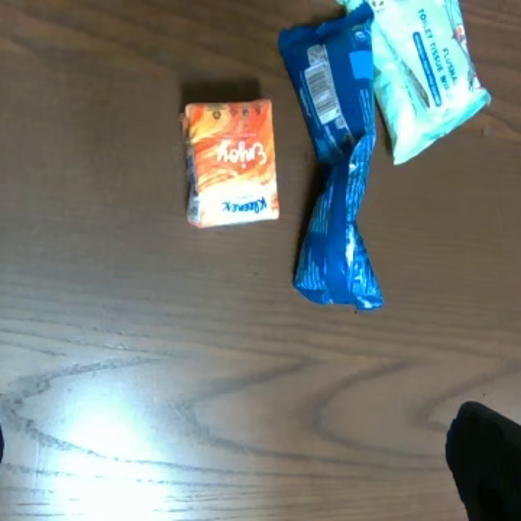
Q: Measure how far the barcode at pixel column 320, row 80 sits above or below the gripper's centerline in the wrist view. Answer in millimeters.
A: up: 45 mm
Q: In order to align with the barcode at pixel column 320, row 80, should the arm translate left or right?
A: right
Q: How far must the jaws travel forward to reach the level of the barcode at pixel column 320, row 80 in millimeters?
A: 240 mm
